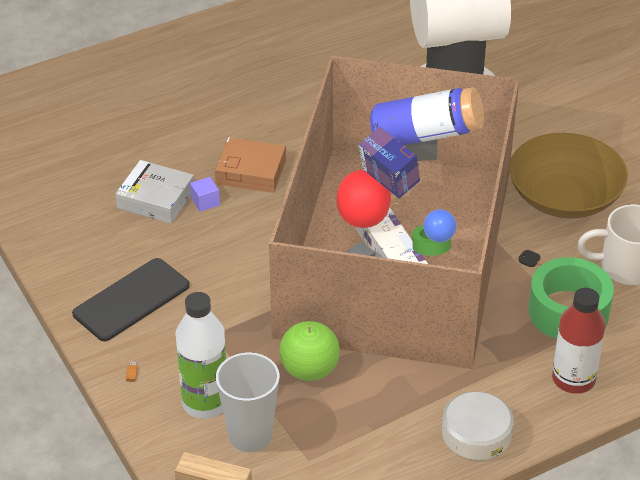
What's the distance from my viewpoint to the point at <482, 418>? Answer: ~2.00 m
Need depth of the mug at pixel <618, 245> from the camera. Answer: ~2.18 m
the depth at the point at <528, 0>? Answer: ~2.67 m
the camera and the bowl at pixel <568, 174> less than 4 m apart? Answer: Yes
